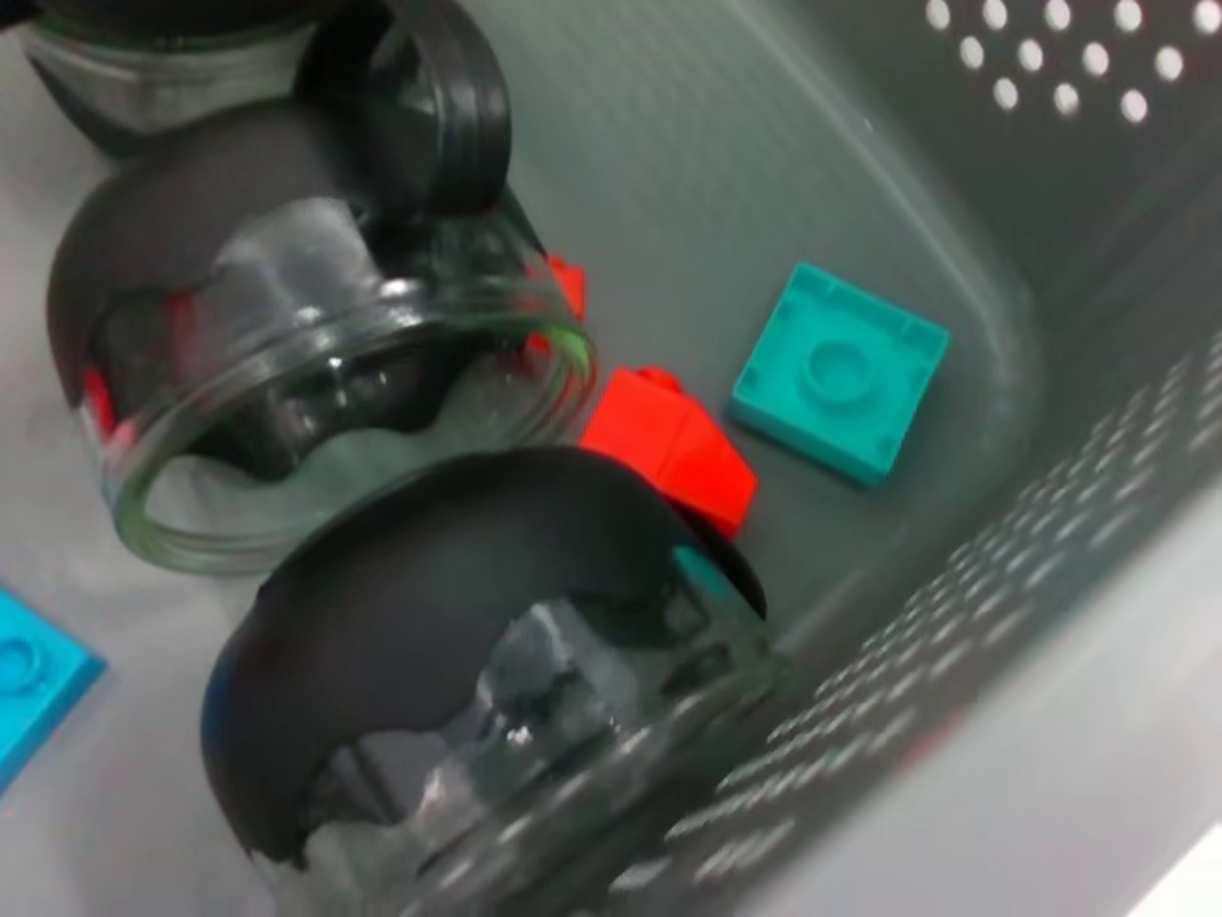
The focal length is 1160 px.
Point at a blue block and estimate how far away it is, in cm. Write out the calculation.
Location: (837, 373)
Edge pixels: (762, 335), (916, 412)
Span in the image = √((916 − 762)² + (412 − 335)²) = 172 px
True span ≈ 3.2 cm
Depth = focal length × true span ÷ span in the image = 1160 × 3.2 ÷ 172 = 21.6 cm
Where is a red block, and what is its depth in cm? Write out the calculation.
Location: (646, 425)
Edge pixels: (604, 396), (755, 490)
Span in the image = √((755 − 604)² + (490 − 396)²) = 178 px
True span ≈ 3.1 cm
Depth = focal length × true span ÷ span in the image = 1160 × 3.1 ÷ 178 = 20.2 cm
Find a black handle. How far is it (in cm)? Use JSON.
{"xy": [443, 48], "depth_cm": 13.6}
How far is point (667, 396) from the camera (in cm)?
20.7
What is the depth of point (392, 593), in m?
0.13
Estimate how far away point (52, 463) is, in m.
0.21
